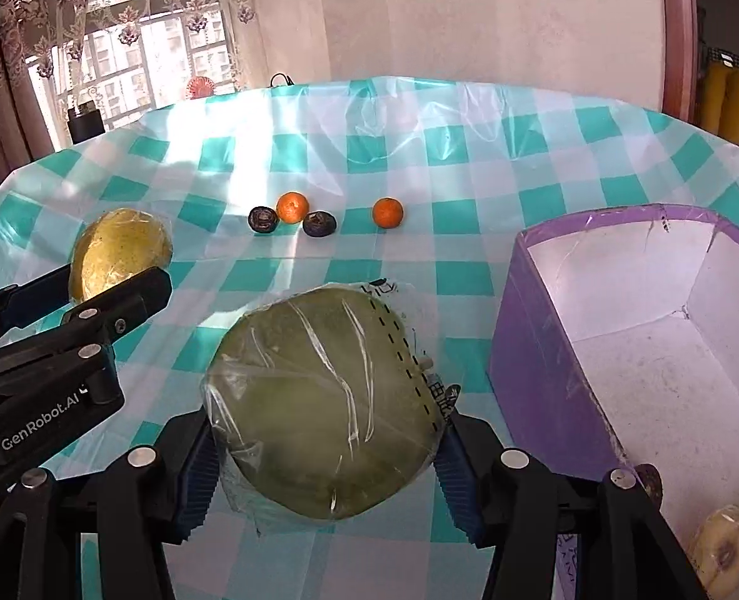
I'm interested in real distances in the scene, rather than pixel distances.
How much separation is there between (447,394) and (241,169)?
0.491 metres

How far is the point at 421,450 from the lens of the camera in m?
0.090

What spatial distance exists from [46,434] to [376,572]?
18.1cm

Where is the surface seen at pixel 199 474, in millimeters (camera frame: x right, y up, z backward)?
(-38, -40, -76)

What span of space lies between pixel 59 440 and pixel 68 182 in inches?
16.94

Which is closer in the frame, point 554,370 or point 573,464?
point 573,464

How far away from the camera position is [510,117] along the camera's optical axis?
0.439 m

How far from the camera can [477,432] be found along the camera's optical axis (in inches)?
3.52

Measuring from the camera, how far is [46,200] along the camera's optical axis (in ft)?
1.036

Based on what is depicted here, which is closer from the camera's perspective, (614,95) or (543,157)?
(543,157)

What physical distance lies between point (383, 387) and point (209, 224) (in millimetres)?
440

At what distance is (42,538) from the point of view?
0.038 meters

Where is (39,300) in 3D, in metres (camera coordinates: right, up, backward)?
(-0.151, -0.001, -0.130)

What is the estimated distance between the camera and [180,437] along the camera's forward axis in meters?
0.079

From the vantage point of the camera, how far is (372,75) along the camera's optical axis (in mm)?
956

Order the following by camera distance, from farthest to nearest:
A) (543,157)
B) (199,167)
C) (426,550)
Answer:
(199,167), (543,157), (426,550)

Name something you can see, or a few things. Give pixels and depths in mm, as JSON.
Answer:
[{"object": "wrapped green pomelo", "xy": [320, 405], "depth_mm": 86}, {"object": "purple box", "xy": [532, 361], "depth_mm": 187}]

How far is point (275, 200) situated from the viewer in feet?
1.630
